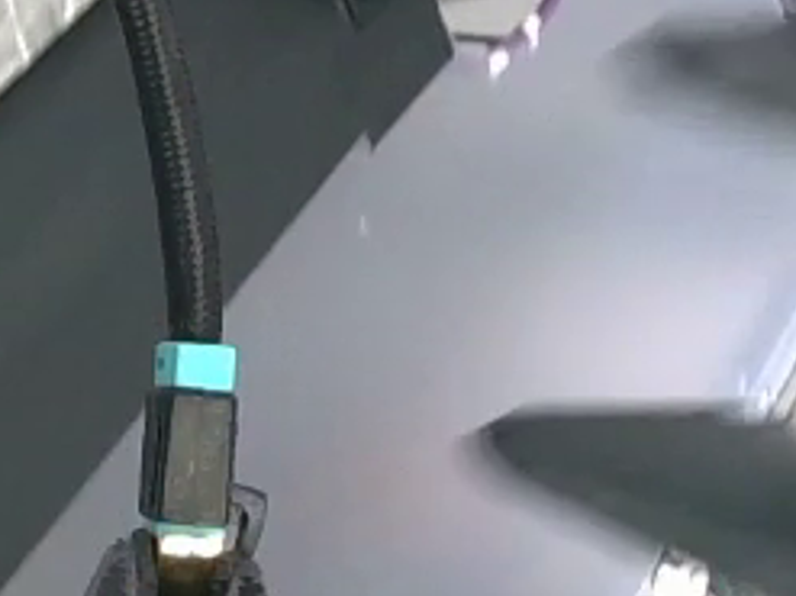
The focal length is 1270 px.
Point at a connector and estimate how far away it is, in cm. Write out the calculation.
Location: (194, 413)
Edge pixels: (142, 449), (232, 452)
Size in the image = √((232 - 142)² + (452 - 449)²) = 90 px
True size ≈ 1.0 cm
Depth = focal length · true size / size in the image = 1270 · 1.0 / 90 = 14.1 cm
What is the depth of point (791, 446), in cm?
20.3
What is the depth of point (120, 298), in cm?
43.2
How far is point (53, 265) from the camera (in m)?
0.410
